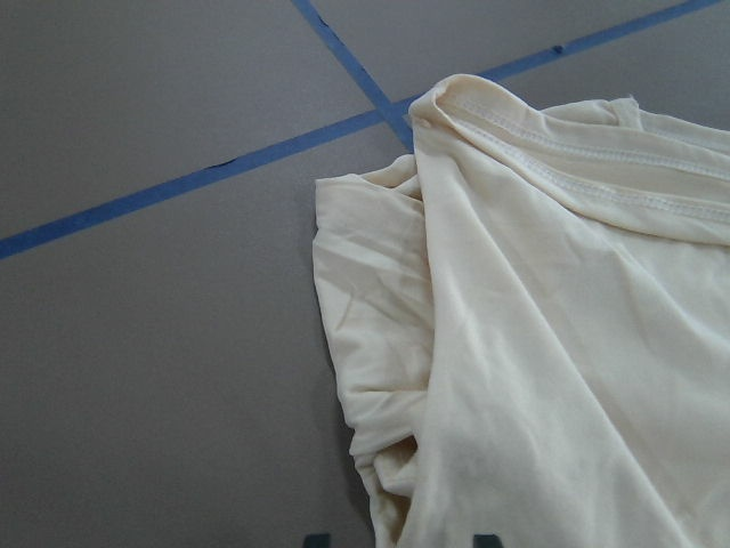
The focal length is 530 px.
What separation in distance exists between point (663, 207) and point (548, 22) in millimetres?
152

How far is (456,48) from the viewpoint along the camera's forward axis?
32.3cm

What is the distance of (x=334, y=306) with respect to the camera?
0.229 m

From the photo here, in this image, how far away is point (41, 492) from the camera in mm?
188

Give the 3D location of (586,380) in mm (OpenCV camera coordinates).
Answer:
(90, 42, 216)

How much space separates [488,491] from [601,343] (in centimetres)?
9.5

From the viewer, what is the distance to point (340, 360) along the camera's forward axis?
215mm

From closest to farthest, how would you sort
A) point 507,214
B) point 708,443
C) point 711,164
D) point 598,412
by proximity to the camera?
point 598,412 → point 708,443 → point 507,214 → point 711,164

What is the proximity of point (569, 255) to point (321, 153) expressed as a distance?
0.131 metres

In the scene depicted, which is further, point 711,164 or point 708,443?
point 711,164

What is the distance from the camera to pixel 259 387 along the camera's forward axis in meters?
0.213

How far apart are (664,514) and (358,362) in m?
0.117

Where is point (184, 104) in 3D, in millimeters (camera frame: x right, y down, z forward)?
(-95, -90, 277)

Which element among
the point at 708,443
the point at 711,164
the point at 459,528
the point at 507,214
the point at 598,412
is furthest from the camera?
the point at 711,164

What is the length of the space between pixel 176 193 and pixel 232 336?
0.256 feet

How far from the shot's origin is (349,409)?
196mm

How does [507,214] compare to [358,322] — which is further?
[507,214]

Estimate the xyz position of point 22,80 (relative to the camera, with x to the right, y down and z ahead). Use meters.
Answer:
(-0.182, -0.104, 0.280)

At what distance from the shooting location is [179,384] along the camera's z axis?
0.210 m

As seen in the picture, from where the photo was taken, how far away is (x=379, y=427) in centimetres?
18.8

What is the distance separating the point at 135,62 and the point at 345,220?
158 millimetres

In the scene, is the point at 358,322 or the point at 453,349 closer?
the point at 453,349

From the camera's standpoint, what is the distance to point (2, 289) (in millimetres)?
222
